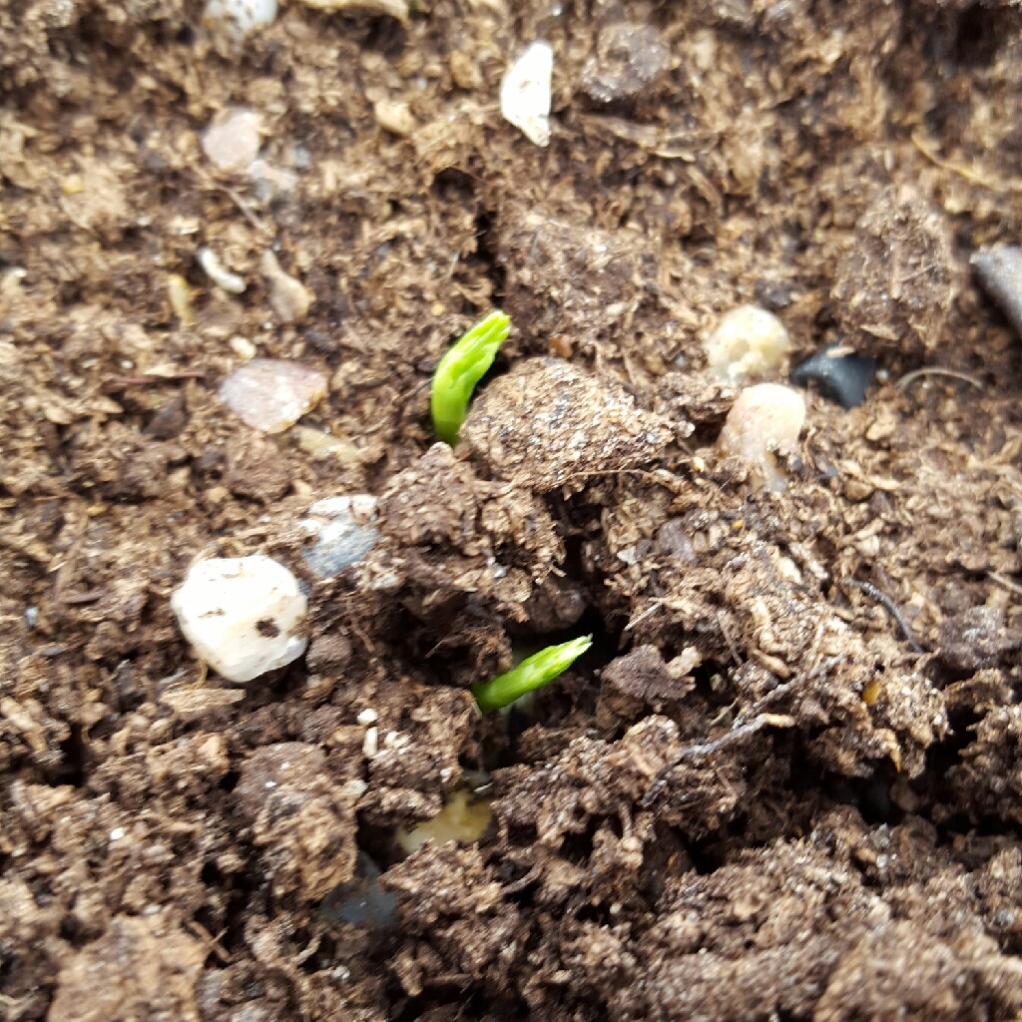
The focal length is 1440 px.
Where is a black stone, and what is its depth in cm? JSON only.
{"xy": [837, 375], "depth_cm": 18.1}
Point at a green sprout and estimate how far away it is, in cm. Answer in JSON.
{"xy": [465, 373], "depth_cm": 17.2}
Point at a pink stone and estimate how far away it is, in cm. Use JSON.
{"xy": [271, 392], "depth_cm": 17.6}
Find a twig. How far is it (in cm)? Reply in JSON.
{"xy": [714, 749], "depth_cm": 15.3}
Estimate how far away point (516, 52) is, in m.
0.186
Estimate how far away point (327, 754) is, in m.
0.156
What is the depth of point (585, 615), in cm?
17.2
